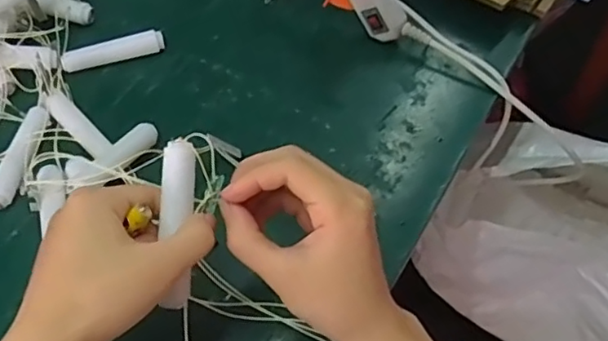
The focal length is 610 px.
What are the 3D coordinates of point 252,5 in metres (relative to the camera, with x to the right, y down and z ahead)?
(-0.052, -0.159, 0.587)

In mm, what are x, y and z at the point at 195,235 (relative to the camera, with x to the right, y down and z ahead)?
(-56, 33, 305)

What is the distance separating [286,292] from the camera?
0.319m

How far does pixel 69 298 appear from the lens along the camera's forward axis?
26.1 cm

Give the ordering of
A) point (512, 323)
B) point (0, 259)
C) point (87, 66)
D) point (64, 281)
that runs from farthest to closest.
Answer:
point (512, 323)
point (87, 66)
point (0, 259)
point (64, 281)

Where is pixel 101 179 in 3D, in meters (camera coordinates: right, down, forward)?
(-0.144, 0.007, 0.418)

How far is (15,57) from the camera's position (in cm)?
48.8

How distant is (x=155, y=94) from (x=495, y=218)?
0.450 metres

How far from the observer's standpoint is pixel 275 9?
0.581 m

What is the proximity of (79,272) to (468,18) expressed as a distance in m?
0.440

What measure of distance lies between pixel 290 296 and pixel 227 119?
217mm

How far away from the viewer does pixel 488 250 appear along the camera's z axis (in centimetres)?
65.0

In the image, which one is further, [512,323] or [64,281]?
[512,323]

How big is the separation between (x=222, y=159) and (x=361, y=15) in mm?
189

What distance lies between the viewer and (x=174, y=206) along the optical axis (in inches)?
12.74

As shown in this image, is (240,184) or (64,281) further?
(240,184)

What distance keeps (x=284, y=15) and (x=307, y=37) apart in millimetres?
34

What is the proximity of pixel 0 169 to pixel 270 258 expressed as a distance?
0.816ft

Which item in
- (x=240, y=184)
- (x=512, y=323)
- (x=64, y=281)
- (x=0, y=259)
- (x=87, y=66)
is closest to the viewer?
(x=64, y=281)

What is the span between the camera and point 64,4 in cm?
54.7

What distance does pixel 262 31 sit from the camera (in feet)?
1.854

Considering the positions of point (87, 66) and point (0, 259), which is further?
point (87, 66)

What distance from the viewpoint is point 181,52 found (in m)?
0.543
